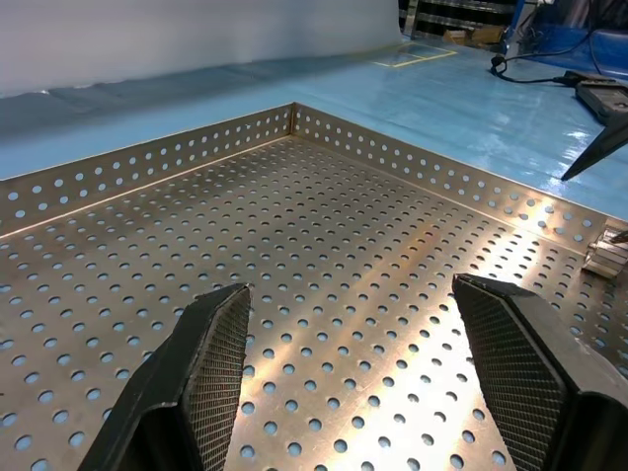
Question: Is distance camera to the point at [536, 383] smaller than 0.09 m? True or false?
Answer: true

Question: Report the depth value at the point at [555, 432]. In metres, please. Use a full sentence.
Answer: By my estimate, the point at [555, 432] is 0.062 m from the camera.

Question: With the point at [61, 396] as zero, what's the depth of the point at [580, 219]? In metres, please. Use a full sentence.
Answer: Relative to the point at [61, 396], the point at [580, 219] is further back by 0.143 m.

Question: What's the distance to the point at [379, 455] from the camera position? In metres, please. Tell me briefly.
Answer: The depth of the point at [379, 455] is 0.171 m.

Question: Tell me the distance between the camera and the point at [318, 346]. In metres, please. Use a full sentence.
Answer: In this image, the depth of the point at [318, 346] is roughly 0.214 m.

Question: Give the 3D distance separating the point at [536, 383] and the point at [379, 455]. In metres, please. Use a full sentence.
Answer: The vector from the point at [536, 383] to the point at [379, 455] has a length of 0.127 m.

